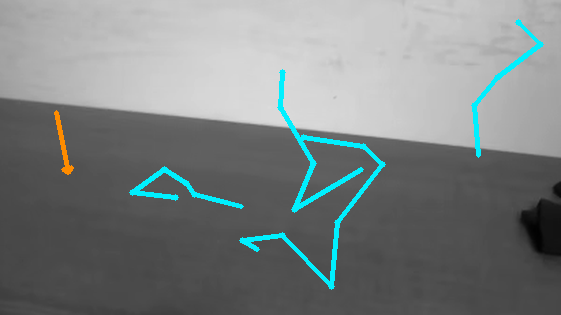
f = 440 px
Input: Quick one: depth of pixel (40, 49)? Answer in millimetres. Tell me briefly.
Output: In this image, the depth of pixel (40, 49) is roughly 692 mm.
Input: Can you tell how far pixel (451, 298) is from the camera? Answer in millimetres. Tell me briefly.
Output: Pixel (451, 298) appears at a camera distance of 335 mm.
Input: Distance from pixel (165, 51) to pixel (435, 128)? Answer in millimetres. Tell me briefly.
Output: In the real scene, pixel (435, 128) and pixel (165, 51) are separated by 392 mm, point to point.
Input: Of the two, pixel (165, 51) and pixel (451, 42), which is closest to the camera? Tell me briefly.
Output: Of pixel (451, 42) and pixel (165, 51), the one nearer the lens is pixel (451, 42).
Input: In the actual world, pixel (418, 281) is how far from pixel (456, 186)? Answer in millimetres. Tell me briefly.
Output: Straight-line distance, pixel (418, 281) to pixel (456, 186): 184 mm.
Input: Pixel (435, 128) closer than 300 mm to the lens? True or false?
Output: False
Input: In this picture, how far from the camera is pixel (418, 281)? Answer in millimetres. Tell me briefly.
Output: Measured from the camera, pixel (418, 281) is 354 mm away.
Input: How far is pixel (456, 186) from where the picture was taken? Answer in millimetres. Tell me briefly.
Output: From the lens, pixel (456, 186) is about 498 mm away.
